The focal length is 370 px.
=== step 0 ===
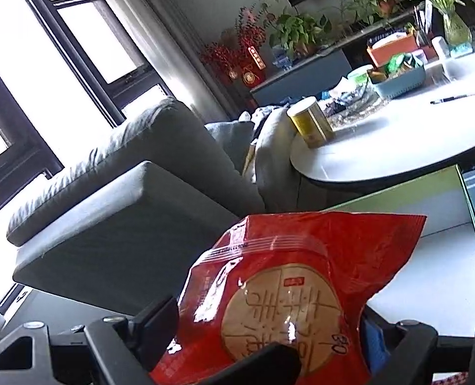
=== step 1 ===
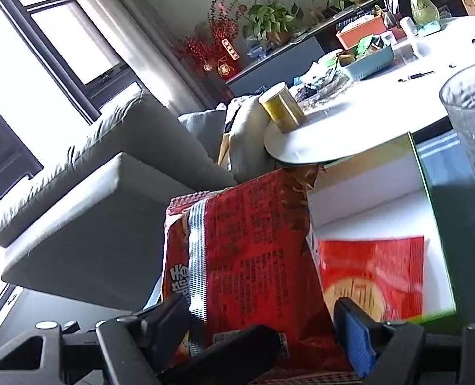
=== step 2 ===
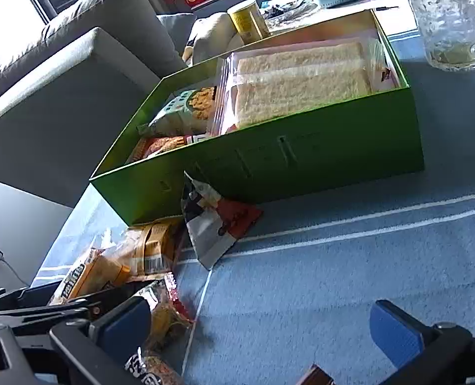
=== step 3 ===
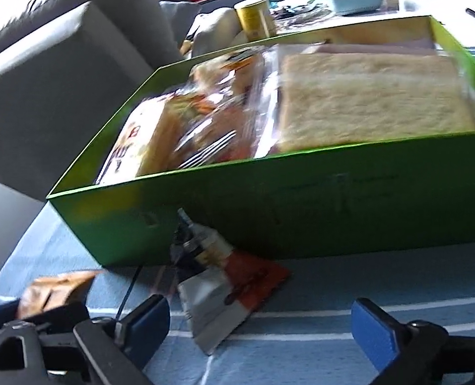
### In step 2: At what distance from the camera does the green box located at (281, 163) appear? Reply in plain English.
262 millimeters from the camera.

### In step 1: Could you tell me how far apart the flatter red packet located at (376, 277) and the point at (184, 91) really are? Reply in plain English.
Roughly 2232 millimeters in a straight line.

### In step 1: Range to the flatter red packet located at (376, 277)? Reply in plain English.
Roughly 249 millimeters.

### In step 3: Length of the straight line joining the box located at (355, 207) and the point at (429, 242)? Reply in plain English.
They're about 47 millimeters apart.

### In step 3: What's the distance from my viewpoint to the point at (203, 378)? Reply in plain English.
I'd say 161 millimeters.

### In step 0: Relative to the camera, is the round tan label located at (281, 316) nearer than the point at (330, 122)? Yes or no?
yes

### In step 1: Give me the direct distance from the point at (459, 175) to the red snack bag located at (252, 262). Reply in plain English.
approx 283 millimeters

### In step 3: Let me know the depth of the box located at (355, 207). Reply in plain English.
I'd estimate 168 millimeters.

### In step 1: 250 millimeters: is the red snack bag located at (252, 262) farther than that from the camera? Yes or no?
no

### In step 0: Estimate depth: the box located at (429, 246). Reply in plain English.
About 317 millimeters from the camera.

